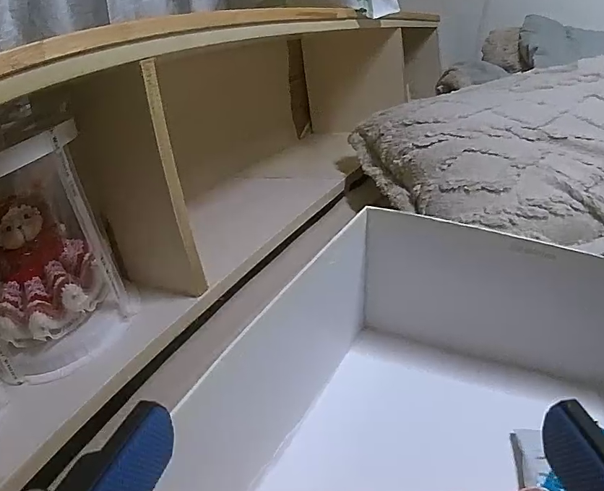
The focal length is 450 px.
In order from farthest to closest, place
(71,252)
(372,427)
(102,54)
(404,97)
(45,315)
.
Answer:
1. (404,97)
2. (71,252)
3. (45,315)
4. (102,54)
5. (372,427)

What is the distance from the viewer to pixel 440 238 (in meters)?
0.31

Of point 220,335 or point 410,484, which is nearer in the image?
point 410,484

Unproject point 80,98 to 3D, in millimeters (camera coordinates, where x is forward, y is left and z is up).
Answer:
(402, 231, 153)

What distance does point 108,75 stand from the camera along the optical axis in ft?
1.22

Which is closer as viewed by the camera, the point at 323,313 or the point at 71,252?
the point at 323,313

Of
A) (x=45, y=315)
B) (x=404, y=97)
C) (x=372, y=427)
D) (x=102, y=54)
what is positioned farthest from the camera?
(x=404, y=97)

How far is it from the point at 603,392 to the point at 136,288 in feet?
1.60

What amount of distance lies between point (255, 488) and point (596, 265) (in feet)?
0.89

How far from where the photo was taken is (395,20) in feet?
2.72

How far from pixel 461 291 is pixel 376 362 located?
89 mm

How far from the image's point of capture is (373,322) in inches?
14.74

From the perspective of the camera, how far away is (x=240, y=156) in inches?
34.23

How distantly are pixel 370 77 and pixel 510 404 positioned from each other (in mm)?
817

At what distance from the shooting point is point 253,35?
0.47m

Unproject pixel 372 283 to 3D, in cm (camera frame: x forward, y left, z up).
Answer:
(35.7, -5.7, -3.0)

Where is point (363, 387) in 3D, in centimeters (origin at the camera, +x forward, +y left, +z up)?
(32.1, -4.5, -10.7)

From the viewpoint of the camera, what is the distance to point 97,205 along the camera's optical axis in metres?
0.47

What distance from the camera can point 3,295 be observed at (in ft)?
1.21

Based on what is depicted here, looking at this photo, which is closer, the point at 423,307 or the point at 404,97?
the point at 423,307

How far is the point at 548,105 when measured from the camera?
589mm

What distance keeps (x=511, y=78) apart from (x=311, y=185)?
0.40 m

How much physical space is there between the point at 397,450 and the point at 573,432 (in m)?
0.21
